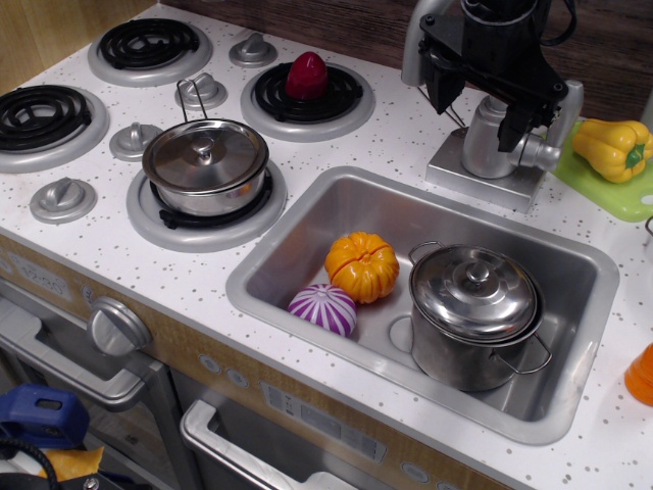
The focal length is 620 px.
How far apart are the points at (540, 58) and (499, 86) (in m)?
0.028
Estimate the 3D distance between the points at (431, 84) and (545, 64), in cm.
7.8
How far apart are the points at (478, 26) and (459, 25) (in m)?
0.041
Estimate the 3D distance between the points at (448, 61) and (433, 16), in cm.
2.9
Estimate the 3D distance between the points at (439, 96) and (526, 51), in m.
0.068
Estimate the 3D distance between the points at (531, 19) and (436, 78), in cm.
7.4
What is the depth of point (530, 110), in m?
0.371
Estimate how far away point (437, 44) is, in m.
0.397
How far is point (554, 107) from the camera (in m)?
0.369
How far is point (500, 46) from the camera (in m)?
0.348
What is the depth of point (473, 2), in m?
0.334
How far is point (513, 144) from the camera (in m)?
0.402
